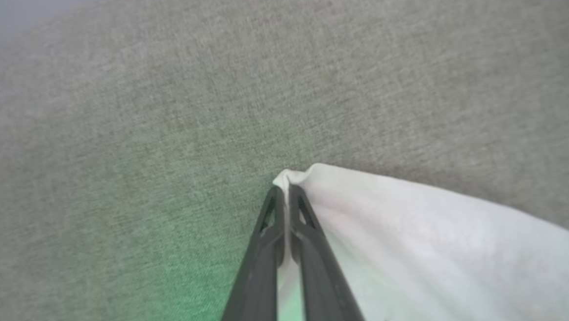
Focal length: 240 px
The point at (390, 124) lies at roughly 0.096 m from the camera.
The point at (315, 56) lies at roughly 0.094 m from the camera.
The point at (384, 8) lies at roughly 0.090 m from the camera.
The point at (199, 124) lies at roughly 0.098 m from the camera.
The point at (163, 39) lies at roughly 0.095 m from the camera.
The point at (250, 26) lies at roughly 0.093 m from the camera.
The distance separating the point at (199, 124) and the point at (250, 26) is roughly 0.044 m.
